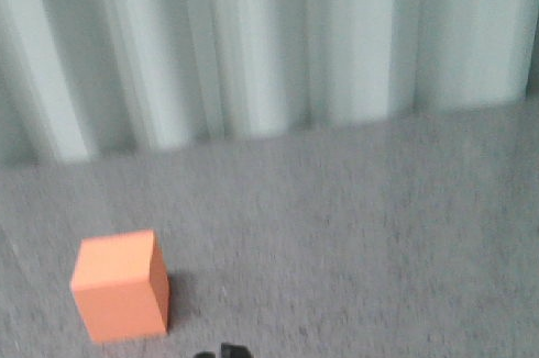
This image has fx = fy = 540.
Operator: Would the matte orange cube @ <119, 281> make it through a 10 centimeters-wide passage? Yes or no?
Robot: yes
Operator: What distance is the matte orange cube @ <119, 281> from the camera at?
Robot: roughly 15.8 inches
